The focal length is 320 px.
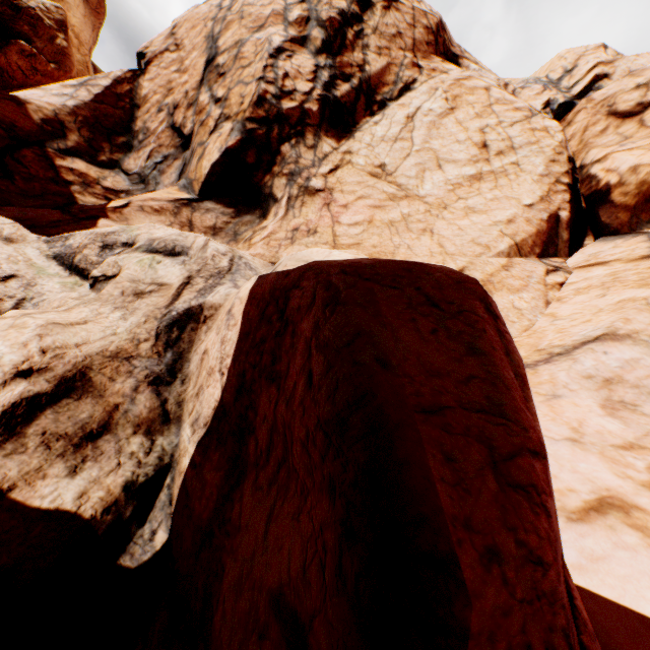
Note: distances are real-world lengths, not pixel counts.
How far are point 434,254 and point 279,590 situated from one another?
1072 cm

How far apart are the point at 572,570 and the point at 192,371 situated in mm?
4669

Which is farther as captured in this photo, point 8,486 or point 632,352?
point 632,352

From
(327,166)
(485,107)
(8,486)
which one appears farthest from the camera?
(485,107)

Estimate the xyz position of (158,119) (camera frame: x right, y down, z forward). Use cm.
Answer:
(-901, -1116, 1764)

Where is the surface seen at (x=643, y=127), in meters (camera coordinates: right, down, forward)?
(13.04, -8.09, 13.31)

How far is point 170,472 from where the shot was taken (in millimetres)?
3738

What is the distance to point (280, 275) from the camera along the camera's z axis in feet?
9.64

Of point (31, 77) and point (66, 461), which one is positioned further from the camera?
point (31, 77)

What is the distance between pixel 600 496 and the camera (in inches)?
159

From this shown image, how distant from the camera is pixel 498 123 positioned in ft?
48.3

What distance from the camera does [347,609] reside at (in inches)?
41.7

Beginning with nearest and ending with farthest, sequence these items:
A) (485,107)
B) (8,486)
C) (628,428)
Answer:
(8,486) < (628,428) < (485,107)

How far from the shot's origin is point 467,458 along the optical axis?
1.41 metres

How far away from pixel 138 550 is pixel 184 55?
23.4 metres

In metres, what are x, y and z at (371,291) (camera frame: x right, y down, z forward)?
(0.29, -0.21, 2.05)

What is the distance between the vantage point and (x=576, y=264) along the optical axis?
11000 millimetres

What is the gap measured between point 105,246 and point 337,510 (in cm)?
800

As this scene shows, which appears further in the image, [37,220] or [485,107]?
[485,107]

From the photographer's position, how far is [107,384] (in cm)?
382

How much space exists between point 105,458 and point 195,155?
14924 mm

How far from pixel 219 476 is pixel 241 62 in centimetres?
1858

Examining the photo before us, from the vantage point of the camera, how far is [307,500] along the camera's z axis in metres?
1.46
